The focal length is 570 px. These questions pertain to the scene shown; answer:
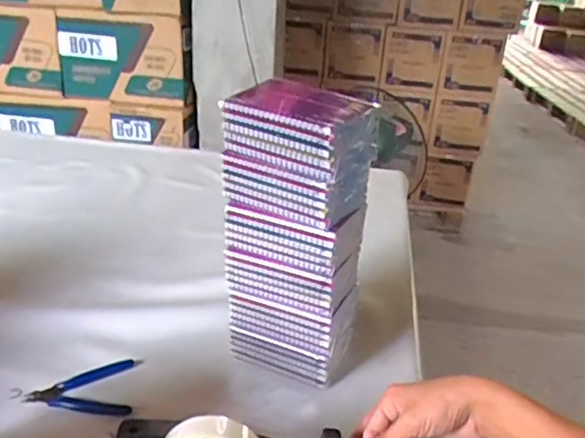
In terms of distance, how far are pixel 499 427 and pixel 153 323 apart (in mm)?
461

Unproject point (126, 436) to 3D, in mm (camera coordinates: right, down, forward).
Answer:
(-143, 188, 490)

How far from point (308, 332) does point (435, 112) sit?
6.921 ft

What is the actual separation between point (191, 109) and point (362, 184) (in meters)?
1.305

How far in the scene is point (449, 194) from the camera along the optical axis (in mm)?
2638

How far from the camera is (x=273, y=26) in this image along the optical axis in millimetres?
1676

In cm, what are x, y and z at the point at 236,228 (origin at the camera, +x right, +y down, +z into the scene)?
(-6.0, 1.1, 61.3)

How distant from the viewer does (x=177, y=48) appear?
171.5 cm

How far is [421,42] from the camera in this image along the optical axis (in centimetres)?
239.4

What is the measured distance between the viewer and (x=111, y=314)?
30.27 inches

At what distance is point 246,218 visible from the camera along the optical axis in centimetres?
60.1

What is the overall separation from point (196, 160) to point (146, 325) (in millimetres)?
533

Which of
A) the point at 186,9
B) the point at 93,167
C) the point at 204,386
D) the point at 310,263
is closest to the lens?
the point at 310,263

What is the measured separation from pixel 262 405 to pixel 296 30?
1999 mm

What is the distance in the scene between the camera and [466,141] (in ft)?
8.306

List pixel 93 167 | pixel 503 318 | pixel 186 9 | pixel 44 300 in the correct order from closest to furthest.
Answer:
pixel 44 300
pixel 93 167
pixel 186 9
pixel 503 318

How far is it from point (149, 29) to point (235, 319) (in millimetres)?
1289

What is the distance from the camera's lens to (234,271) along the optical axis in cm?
63.9

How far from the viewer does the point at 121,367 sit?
2.212 ft

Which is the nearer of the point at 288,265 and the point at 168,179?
the point at 288,265

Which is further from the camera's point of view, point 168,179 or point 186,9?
point 186,9

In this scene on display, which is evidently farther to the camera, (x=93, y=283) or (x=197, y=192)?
(x=197, y=192)

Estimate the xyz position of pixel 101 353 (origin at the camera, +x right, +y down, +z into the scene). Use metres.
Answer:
(-0.237, 0.168, 0.707)
